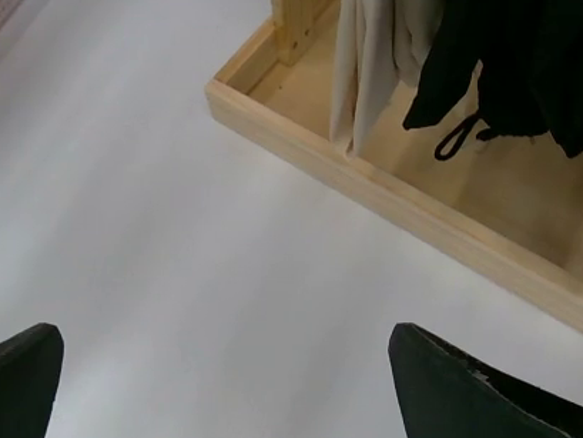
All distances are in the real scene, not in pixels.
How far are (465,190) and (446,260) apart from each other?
72 millimetres

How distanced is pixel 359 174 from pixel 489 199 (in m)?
0.126

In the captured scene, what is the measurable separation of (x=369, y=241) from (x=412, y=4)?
253 mm

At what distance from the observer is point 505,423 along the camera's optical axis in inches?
3.54

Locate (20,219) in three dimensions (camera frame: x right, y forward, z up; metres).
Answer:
(-0.289, 0.572, 0.001)

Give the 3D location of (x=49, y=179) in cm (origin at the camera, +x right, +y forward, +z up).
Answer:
(-26.5, 59.2, 4.4)

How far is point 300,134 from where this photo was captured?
53.4cm

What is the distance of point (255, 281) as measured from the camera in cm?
52.1

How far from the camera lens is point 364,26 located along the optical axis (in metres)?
0.330

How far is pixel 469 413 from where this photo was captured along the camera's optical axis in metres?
0.103

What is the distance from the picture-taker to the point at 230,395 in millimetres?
474

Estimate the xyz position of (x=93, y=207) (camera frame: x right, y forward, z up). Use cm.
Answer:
(-20.8, 57.1, 1.2)

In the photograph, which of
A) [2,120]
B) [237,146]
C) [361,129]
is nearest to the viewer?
[361,129]

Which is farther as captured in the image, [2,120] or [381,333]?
[2,120]

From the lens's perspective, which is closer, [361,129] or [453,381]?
[453,381]

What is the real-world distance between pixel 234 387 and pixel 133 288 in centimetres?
13.9

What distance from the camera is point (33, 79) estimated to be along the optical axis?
2.167 ft

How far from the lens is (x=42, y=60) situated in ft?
2.207

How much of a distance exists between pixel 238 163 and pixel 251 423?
26.0 centimetres

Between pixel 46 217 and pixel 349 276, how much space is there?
321mm

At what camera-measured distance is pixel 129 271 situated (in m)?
0.535

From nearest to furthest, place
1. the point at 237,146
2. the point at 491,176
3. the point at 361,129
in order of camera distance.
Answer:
the point at 361,129 < the point at 491,176 < the point at 237,146

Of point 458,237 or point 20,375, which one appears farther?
point 458,237
